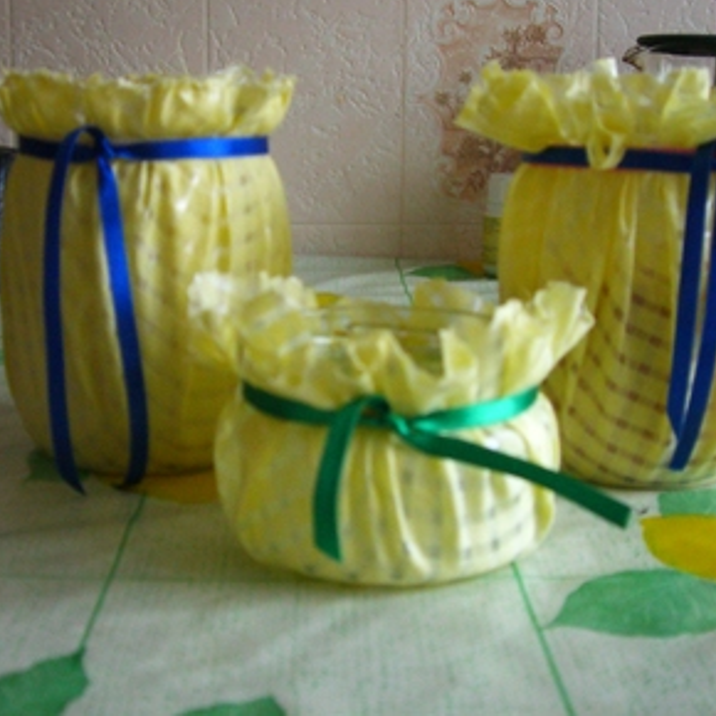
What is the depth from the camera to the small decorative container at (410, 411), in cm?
37.6
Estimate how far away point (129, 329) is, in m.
0.41
